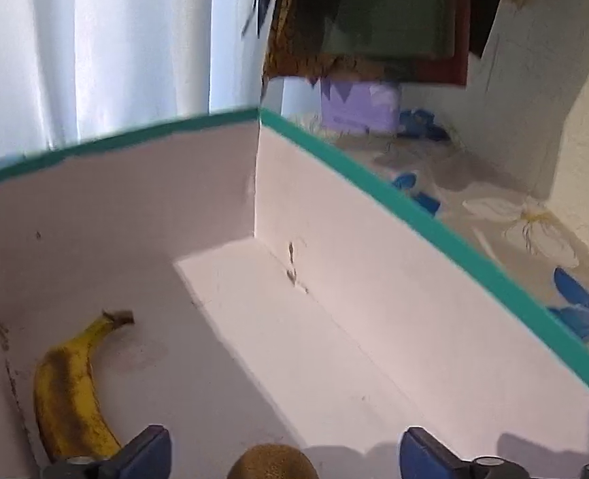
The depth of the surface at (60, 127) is 53.2cm.
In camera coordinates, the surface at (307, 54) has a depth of 39.9cm.
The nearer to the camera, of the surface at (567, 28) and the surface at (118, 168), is the surface at (118, 168).
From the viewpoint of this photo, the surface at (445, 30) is 28.3cm away.
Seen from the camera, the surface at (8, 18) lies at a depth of 42.9cm.
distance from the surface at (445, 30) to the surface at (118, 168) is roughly 21.6cm
